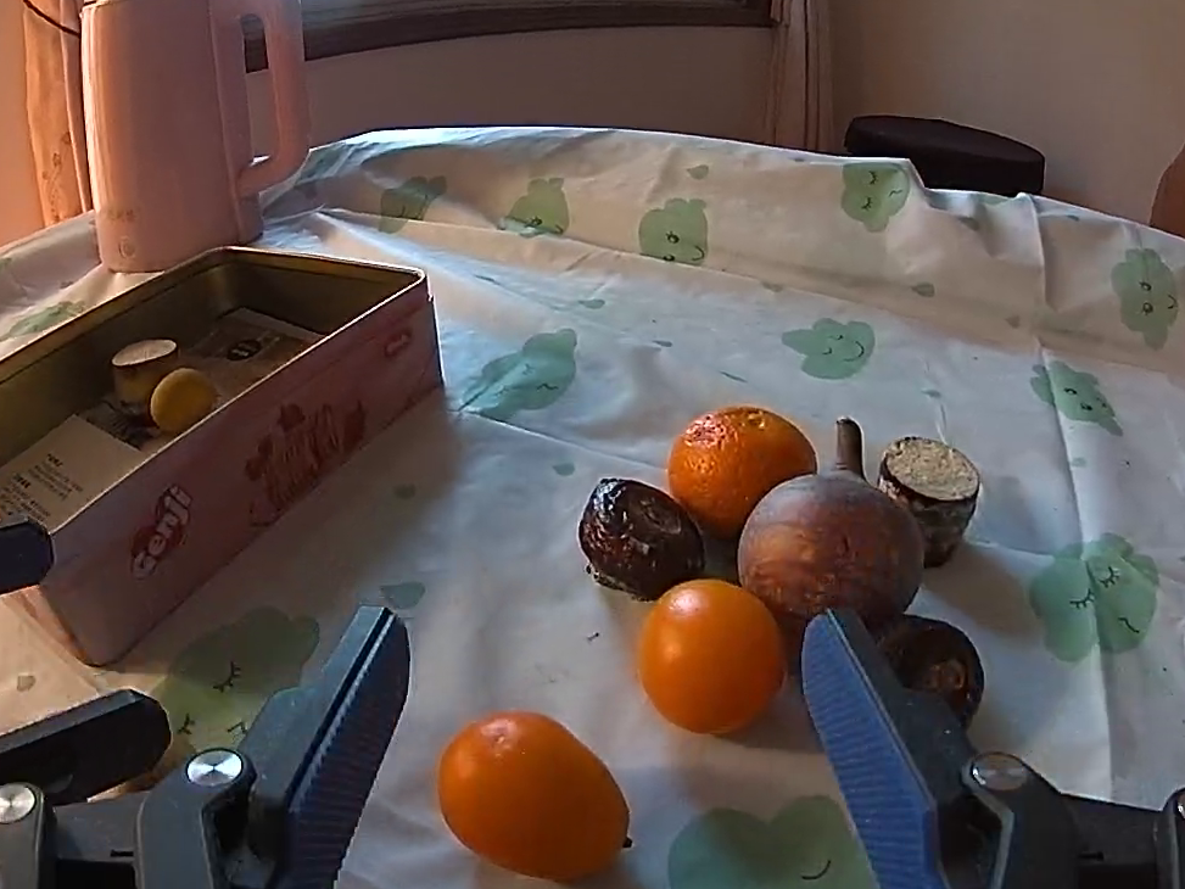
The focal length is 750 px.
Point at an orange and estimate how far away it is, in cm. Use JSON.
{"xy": [711, 642], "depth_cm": 16.2}
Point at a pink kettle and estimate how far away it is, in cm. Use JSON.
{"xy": [190, 60], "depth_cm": 41.1}
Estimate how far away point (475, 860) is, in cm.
14.1
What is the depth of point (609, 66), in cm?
171.5
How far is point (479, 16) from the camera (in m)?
1.387
